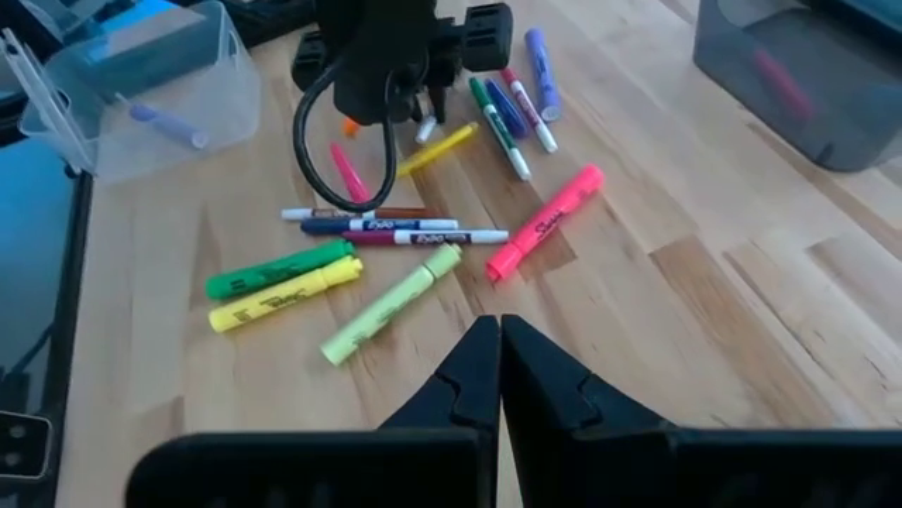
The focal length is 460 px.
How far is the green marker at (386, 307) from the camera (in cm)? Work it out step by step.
True span: about 12.2 cm
Edges: (327, 358), (458, 247)
Span in pixels = sqrt((458 - 327)^2 + (358 - 247)^2) = 172 px
Depth = focal length * true span / span in pixels = 460 * 12.2 / 172 = 32.6 cm
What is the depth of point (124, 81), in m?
0.525
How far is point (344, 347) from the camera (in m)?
0.316
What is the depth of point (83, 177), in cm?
49.4
